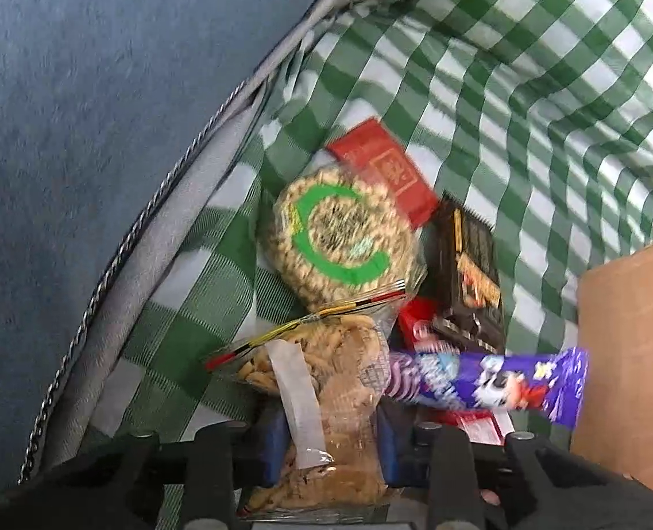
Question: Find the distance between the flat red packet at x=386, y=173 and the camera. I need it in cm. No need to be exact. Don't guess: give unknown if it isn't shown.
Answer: around 27 cm

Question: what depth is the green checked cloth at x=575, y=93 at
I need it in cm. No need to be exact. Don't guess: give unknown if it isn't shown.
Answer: around 39 cm

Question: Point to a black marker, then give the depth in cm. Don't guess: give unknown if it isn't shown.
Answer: unknown

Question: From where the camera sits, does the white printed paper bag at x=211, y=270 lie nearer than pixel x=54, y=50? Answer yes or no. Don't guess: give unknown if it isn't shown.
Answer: unknown

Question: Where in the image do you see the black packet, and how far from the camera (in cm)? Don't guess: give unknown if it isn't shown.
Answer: x=466, y=265, 24 cm

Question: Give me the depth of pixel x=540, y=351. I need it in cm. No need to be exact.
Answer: around 29 cm

